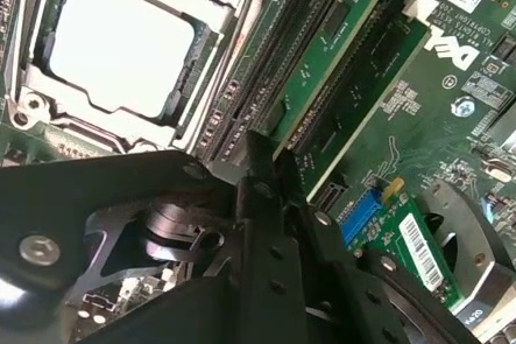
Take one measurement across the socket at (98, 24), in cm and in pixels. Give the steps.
Physical size: about 7.7 cm
Endpoints: (21, 7), (239, 56)
Size in pixels = sqrt((239 - 21)^2 + (56 - 7)^2) = 223 px
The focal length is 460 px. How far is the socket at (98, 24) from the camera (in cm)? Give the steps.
Distance = focal length * physical size / size in pixels = 460 * 7.7 / 223 = 15.9 cm
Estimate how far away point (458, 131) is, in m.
0.176
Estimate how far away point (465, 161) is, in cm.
18.3
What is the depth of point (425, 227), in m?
0.153
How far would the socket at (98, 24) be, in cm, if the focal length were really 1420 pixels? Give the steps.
Distance = focal length * physical size / size in pixels = 1420 * 7.7 / 223 = 49.0 cm
